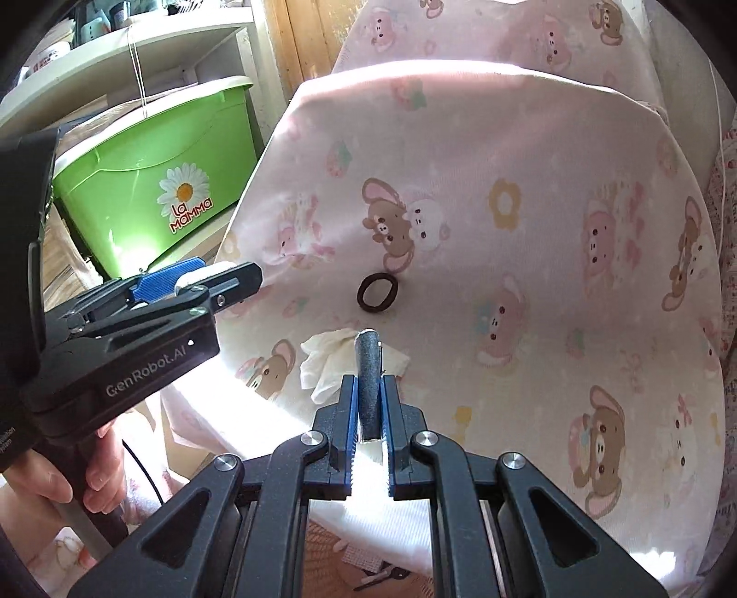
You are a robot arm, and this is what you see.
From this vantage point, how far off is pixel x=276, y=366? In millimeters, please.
229 millimetres
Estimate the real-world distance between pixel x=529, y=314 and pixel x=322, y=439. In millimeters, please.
206 millimetres
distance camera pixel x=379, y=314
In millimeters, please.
254 millimetres
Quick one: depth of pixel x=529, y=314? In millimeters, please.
212 millimetres
